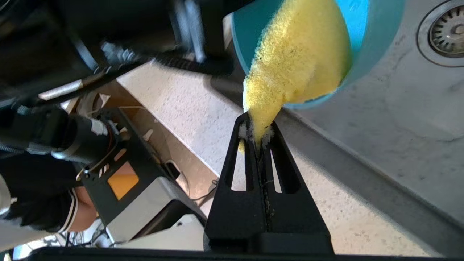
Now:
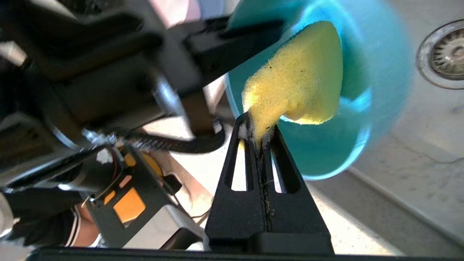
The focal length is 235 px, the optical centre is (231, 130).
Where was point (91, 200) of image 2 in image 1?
[85, 172]
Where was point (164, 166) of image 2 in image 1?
[162, 154]
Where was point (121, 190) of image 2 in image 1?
[115, 163]
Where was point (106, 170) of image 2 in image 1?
[101, 142]
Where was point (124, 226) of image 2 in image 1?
[117, 198]
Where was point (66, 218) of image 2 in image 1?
[63, 200]
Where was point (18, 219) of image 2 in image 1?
[15, 198]
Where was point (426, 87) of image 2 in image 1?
[425, 65]
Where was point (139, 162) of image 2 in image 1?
[134, 135]
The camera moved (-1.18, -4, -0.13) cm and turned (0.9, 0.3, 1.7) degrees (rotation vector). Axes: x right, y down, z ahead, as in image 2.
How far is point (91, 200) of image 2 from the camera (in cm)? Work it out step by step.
In image 1: (85, 172)
Lens distortion: small
With the camera's turn undone = (85, 172) rotated by (-0.9, -0.3, -1.7) degrees = (84, 180)
Parallax in y = 180 - 200 = -20 px
Pixels from centre = 180 - 130 = 50 px
Depth = (focal length × move down - pixels from centre × move ahead) / parallax = (235 × (-4) - 50 × (-0.13)) / (-20) = (-940 - (-6.5)) / (-20) = -933.5 / (-20) = 46.7 cm
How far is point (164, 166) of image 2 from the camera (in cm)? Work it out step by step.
In image 1: (162, 154)
Lens distortion: small
With the camera's turn undone = (162, 154) rotated by (-0.9, -0.3, -1.7) degrees = (161, 160)
Parallax in y = 160 - 166 = -6 px, too small to triangulate
Depth ≈ 162.9 cm
